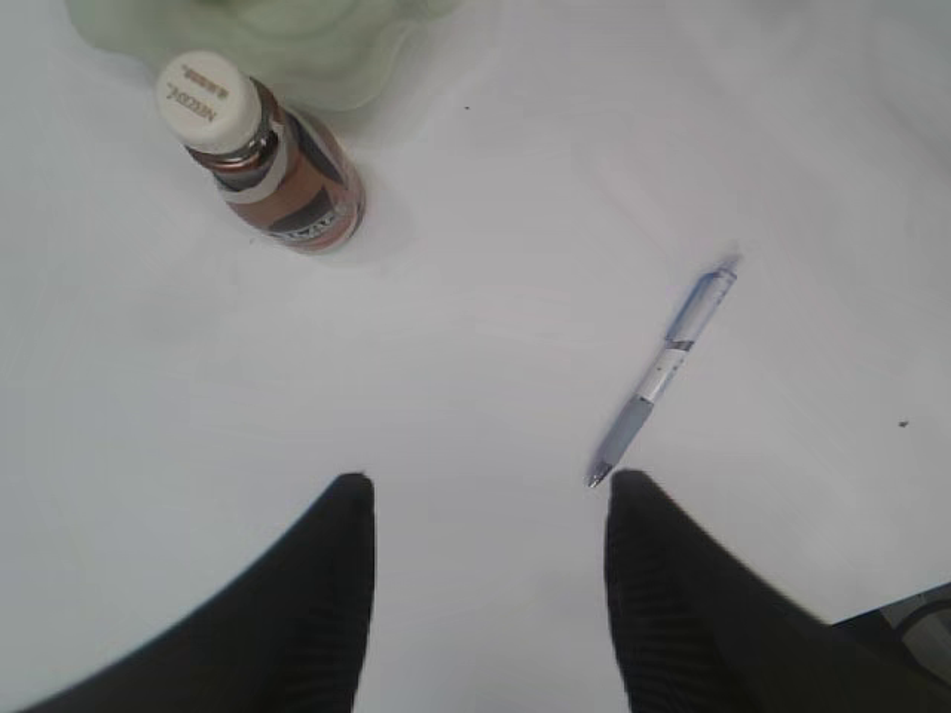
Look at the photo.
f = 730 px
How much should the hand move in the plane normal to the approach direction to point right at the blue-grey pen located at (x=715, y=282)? Right 4.9 inches / down 1.7 inches
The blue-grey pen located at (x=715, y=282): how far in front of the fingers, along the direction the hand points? ~11.0 inches
